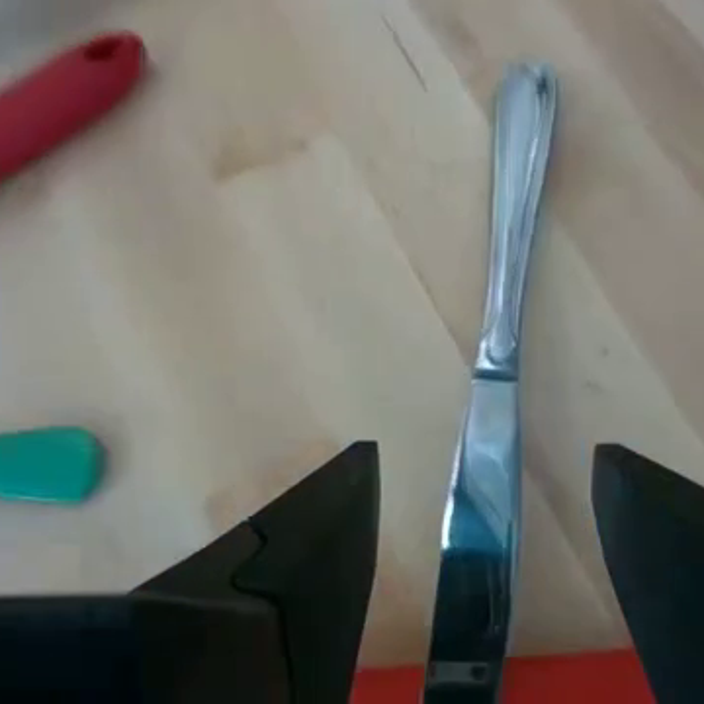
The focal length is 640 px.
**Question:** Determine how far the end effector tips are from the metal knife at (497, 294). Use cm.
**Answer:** Approx. 9.0 centimetres.

